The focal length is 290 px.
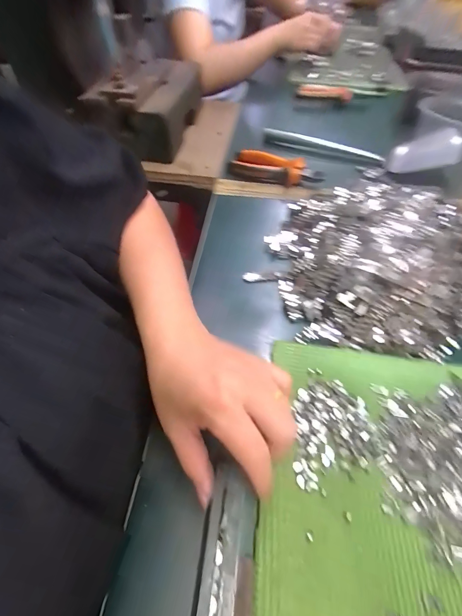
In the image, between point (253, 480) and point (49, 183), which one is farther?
point (49, 183)

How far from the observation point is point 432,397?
10.08 inches

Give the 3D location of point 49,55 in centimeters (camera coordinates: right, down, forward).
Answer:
(-31.0, -43.1, 49.4)

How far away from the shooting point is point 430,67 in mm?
580

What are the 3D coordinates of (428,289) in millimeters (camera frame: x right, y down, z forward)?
(201, -19, 295)

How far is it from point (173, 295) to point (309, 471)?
7.11 inches

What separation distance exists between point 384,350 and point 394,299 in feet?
0.170

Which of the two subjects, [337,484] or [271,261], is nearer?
[337,484]

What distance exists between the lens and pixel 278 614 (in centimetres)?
18.1

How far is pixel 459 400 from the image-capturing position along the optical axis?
0.251 metres

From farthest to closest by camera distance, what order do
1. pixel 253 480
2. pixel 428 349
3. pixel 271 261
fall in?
pixel 271 261 → pixel 428 349 → pixel 253 480

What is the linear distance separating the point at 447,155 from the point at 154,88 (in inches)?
21.01

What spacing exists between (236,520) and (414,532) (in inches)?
4.98

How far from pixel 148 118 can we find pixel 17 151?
0.333 metres

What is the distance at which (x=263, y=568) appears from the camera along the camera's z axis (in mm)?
193

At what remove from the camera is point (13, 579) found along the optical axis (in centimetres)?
11.5

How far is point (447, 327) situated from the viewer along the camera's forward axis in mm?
295

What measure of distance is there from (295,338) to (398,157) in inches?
16.54

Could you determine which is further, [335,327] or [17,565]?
[335,327]

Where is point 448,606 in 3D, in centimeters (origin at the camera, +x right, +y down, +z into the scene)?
(13.7, 18.8, 18.3)

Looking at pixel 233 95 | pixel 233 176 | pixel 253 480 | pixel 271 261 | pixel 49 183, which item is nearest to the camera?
pixel 253 480

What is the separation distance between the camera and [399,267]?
291 millimetres

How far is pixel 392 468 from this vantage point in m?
0.224
